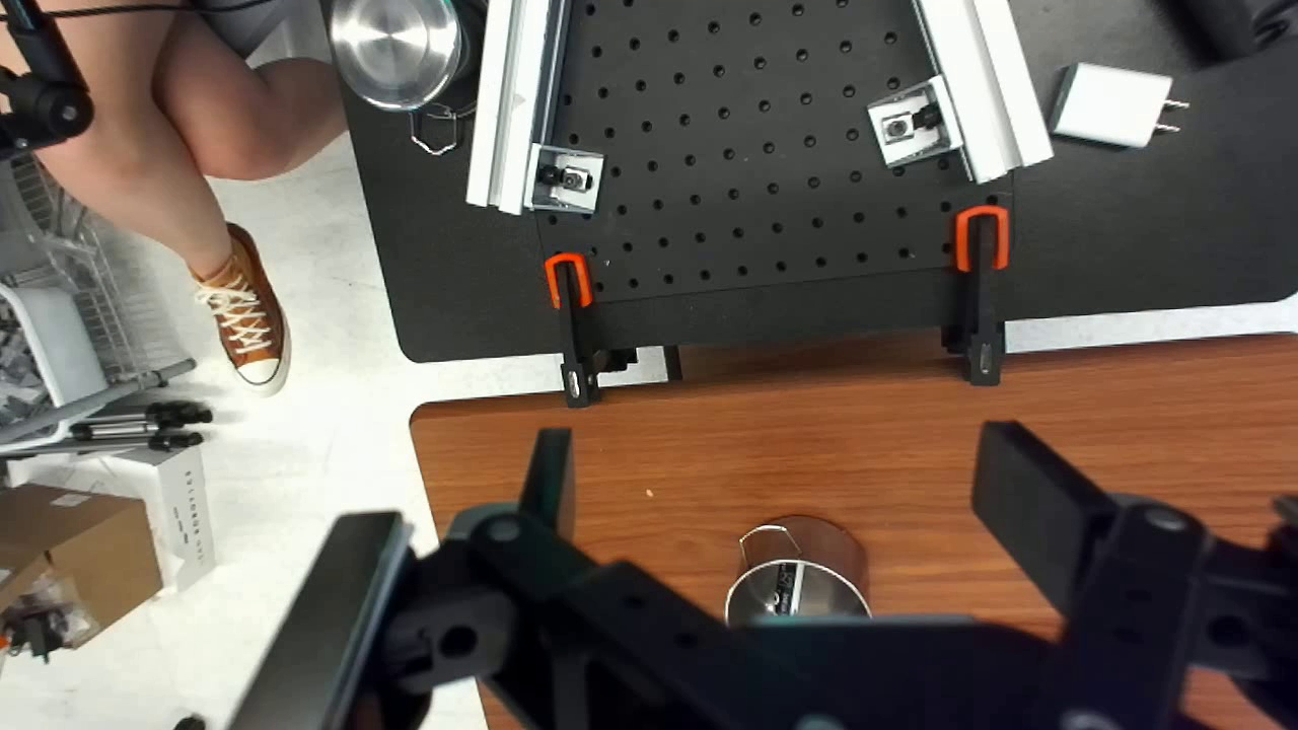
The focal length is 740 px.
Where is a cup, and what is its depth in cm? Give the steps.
Pixel: (831, 546)
Edges: (738, 572), (867, 563)
Size in the image = √((867 - 738)² + (572 - 563)²) = 129 px
True size ≈ 9.1 cm
Distance = focal length × true size / size in the image = 740 × 9.1 / 129 = 52.2 cm
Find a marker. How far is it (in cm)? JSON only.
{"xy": [788, 589], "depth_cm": 47.2}
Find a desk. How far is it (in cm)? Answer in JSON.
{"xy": [649, 455], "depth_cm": 55.4}
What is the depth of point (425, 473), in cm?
61.5
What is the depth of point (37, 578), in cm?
156.6
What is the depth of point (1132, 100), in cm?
41.7
